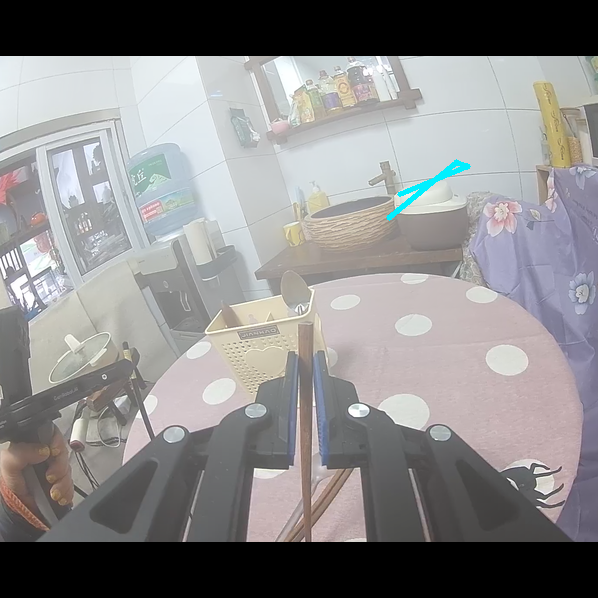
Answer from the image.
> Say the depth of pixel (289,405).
0.081 m.
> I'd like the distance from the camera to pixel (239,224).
1.078 m.
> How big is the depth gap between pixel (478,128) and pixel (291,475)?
0.505 m.
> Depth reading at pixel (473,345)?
0.353 m.
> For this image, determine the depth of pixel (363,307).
0.575 m.
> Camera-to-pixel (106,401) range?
0.516 m.
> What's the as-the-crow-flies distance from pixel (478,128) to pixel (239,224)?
1.157 m.
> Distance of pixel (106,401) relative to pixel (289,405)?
0.702 m.
